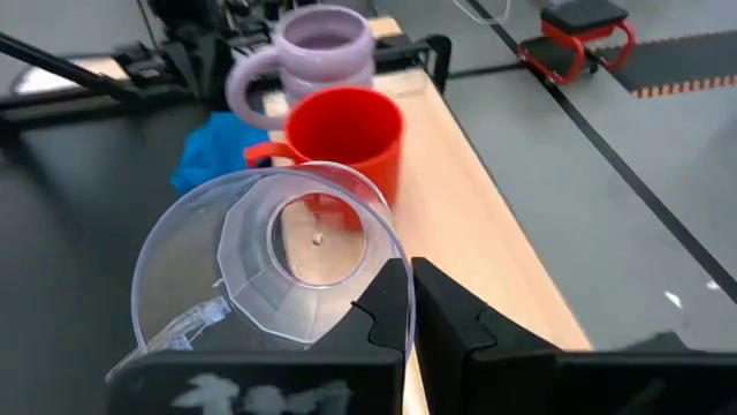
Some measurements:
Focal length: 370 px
Order the spot at pixel [340, 372] and the spot at pixel [578, 180] by distance to the camera: which is closest?

The spot at pixel [340, 372].

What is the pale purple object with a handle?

It is a mug.

What is the depth value of the red mug at [344, 136]?

Roughly 12.2 in.

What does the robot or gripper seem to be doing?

It seems to be holding or grasping a clear container near some mugs.

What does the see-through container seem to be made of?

Clear plastic

